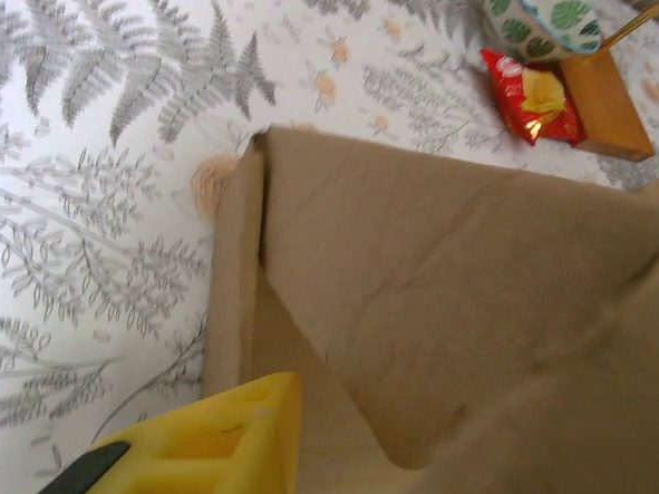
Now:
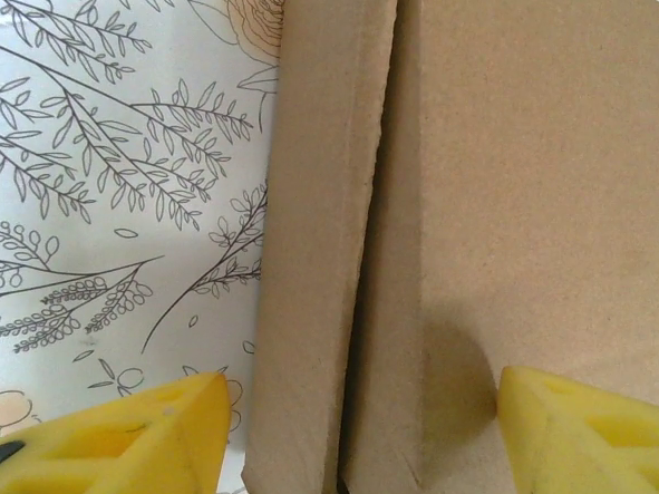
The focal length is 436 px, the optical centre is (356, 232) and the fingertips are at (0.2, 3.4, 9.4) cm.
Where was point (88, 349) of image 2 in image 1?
[46, 435]
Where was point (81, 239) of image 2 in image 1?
[67, 338]
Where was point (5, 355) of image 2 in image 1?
out of view
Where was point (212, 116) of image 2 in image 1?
[178, 259]
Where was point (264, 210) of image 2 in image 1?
[206, 329]
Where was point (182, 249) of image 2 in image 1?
[142, 353]
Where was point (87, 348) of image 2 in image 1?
[46, 434]
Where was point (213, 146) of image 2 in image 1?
[176, 279]
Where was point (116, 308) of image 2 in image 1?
[79, 398]
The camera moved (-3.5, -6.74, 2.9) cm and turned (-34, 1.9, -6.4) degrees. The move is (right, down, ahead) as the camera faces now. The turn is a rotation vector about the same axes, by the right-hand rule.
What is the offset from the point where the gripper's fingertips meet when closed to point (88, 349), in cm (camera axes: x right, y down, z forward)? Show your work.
In image 1: (46, 435)
Lens distortion: small
Without the rotation = (46, 435) rotated by (34, -1.9, 6.4) degrees = (39, 130)
Disparity in y = 130 − 349 = -219 px
Pixels from centre = 130 − 232 = -102 px
Depth = (focal length × move down − pixels from centre × move ahead) / disparity = (436 × (-6.74) − (-102) × 2.9) / (-219) = (-2938.64 − (-295.8)) / (-219) = -2642.84 / (-219) = 12.1 cm
Right of the camera = (x − centre x) × depth / focal length = (88 − 356) × 12.1 / 436 = -7.4 cm
Down from the camera = (y − centre y) × depth / focal length = (349 − 232) × 12.1 / 436 = 3.2 cm
Offset = (right, down, depth) − fingertips = (-7.4, 3.2, 12.1) − (0.2, 3.4, 9.4) = (-7.6, -0.2, 2.7) cm
Would closing now pinch that exact spot? no
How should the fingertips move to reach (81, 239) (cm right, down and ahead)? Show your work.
In image 1: (67, 338)
Lens distortion: small
Without the rotation = (67, 338) rotated by (34, -1.9, 6.4) degrees = (32, 32)
Disparity in y = 32 − 239 = -207 px
Pixels from centre = 32 − 232 = -200 px
Depth = (focal length × move down − pixels from centre × move ahead) / disparity = (436 × (-6.74) − (-200) × 2.9) / (-207) = (-2938.64 − (-580)) / (-207) = -2358.64 / (-207) = 11.4 cm
Right of the camera = (x − centre x) × depth / focal length = (81 − 356) × 11.4 / 436 = -7.2 cm
Down from the camera = (y − centre y) × depth / focal length = (239 − 232) × 11.4 / 436 = 0.2 cm
Offset = (right, down, depth) − fingertips = (-7.2, 0.2, 11.4) − (0.2, 3.4, 9.4) = (-7.4, -3.2, 2.0) cm
Would closing now pinch that exact spot? no
